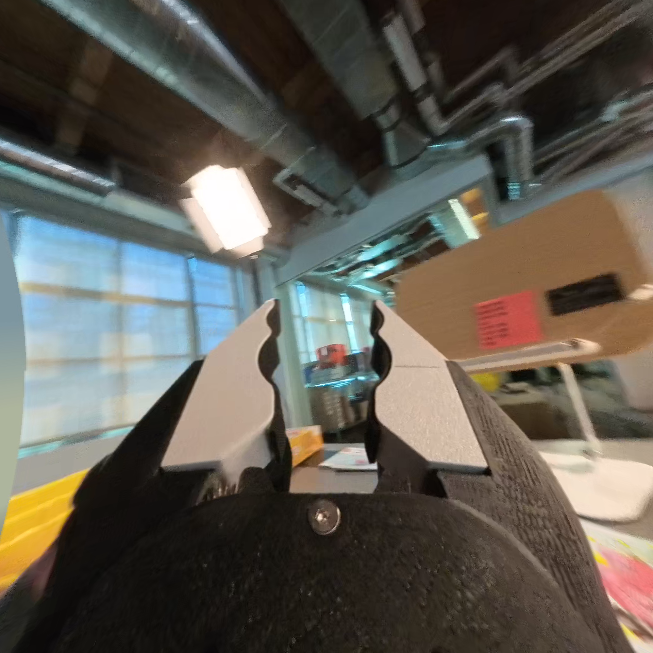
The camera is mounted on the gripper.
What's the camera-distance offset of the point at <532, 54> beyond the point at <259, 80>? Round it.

~39 cm

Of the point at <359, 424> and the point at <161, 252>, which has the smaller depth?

The point at <161, 252>

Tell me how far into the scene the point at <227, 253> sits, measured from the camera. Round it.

~398 cm

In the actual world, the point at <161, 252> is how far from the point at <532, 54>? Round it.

~405 cm

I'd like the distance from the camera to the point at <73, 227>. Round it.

~267 cm

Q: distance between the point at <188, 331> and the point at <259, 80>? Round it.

~258 cm

